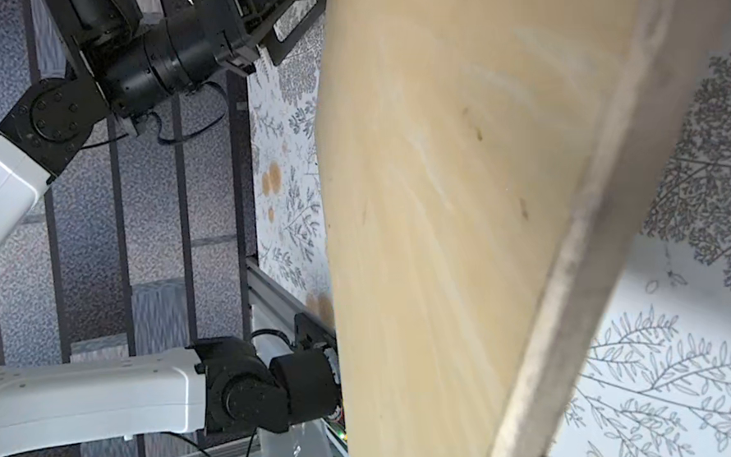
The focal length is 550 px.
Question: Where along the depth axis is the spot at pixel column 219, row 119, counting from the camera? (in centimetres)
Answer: around 78.0 cm

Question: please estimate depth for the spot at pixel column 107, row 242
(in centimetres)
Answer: around 72.1 cm

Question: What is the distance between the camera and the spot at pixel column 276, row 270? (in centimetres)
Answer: around 70.8 cm

